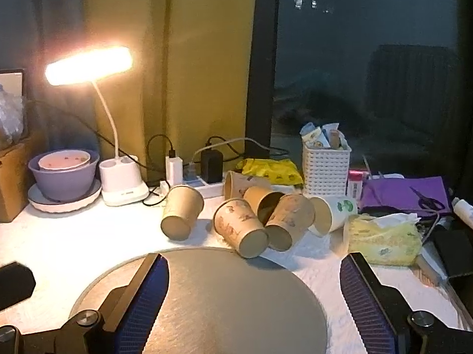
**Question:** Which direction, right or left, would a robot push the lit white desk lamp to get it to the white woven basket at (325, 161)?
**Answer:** right

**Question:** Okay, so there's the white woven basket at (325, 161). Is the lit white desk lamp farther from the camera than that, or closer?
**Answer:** closer

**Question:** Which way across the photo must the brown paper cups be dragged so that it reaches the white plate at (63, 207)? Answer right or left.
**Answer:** left

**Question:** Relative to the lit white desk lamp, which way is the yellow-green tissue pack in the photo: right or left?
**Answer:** right

